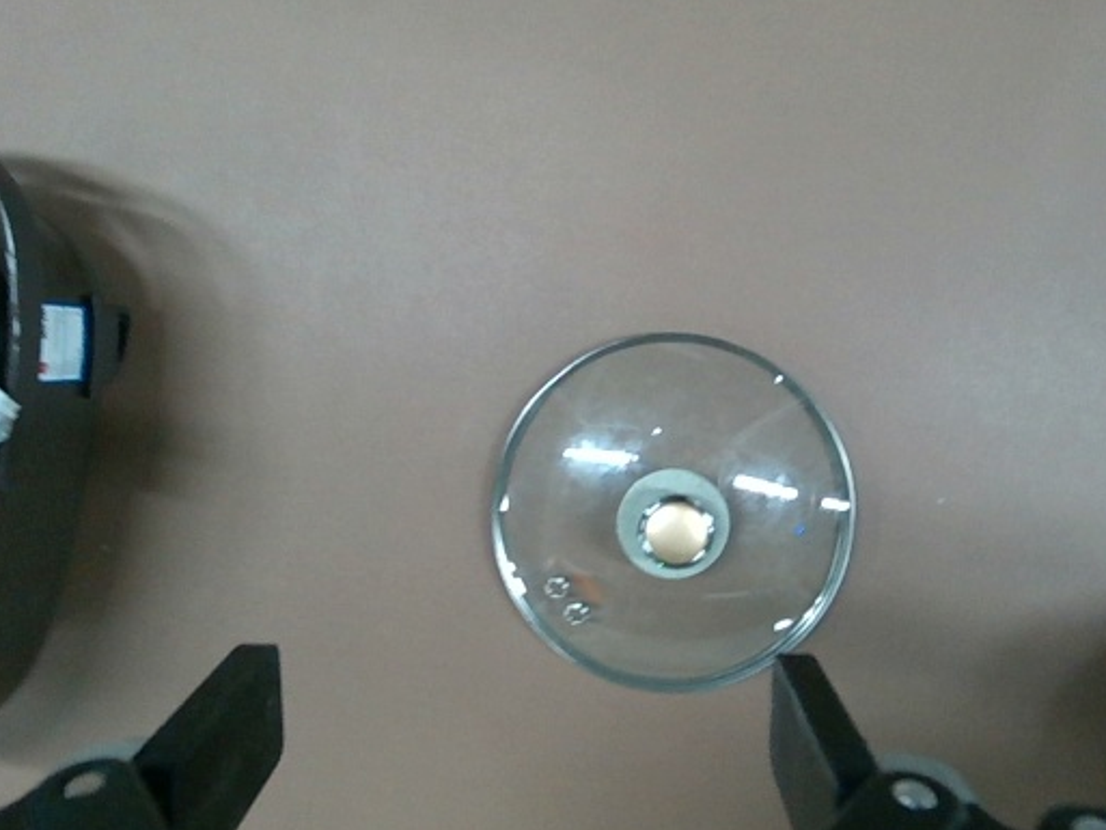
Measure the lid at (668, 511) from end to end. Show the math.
True size ≈ 23.7 cm
Edges: (499, 477), (848, 547)
Size in the image = √((848 − 499)² + (547 − 477)²) = 356 px
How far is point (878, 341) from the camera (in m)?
0.555
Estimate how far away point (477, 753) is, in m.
0.565
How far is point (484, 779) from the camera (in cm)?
56.5
